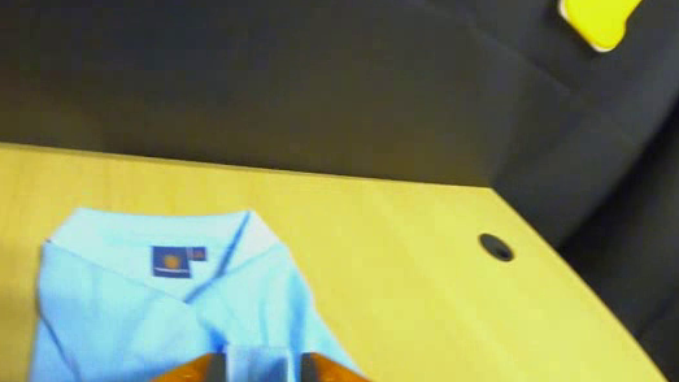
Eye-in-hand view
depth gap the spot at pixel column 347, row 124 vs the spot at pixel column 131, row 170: 0.063 metres
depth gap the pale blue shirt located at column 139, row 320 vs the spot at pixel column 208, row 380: 0.093 metres
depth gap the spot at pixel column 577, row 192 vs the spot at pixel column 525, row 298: 0.269 metres
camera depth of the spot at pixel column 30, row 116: 0.247 metres
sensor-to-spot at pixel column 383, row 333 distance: 0.289 metres
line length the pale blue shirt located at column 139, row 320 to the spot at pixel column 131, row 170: 0.162 metres
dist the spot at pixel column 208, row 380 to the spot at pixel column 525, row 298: 0.378 metres
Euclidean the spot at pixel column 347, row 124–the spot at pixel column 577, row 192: 0.521 metres
